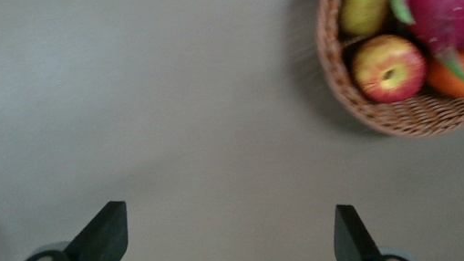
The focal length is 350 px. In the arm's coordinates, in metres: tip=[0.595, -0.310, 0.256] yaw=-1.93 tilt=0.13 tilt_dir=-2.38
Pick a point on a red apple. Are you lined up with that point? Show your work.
Red apple: at (388, 68)
Where the gripper would land: (220, 112)
Error right in the picture ≈ 0.171 m
Error up in the picture ≈ 0.053 m
Picture right, in the arm's axes = (cos(yaw), sin(yaw)) = (cos(-1.93), sin(-1.93)) = (-0.352, -0.936)
Picture up, in the arm's axes = (-sin(yaw), cos(yaw)) = (0.936, -0.352)
Move = error right × picture right + error up × picture up = 0.171 × (-0.352, -0.936) + 0.053 × (0.936, -0.352) = (-0.011, -0.179) m
Target = tip + move = (0.595, -0.310) + (-0.011, -0.179) = (0.584, -0.489) m
Length of the move = √((-0.011)² + (-0.179)²) = 0.179 m
Lined up (within 0.02 m)? 0.179 ≥ 0.02, so no
